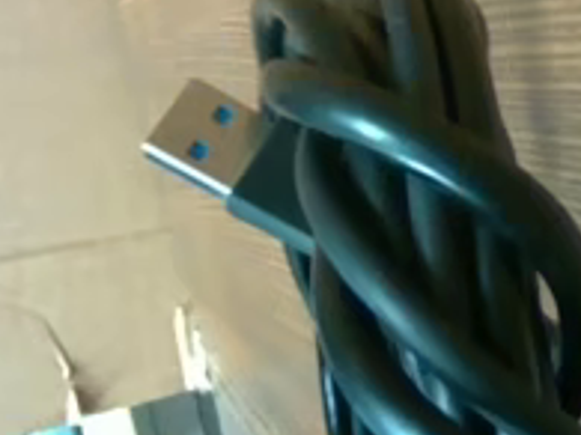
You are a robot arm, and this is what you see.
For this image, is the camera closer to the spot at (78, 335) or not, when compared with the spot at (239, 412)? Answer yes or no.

no

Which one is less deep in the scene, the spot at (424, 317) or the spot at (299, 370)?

the spot at (424, 317)

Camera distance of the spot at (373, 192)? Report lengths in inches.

approx. 3.7 inches

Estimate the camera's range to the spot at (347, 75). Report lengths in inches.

approx. 3.7 inches

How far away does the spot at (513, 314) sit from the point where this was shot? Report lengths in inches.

approx. 3.4 inches

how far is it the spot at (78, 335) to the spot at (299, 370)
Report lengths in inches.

approx. 14.8 inches

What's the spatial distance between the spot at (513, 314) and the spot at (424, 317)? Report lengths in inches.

approx. 0.4 inches

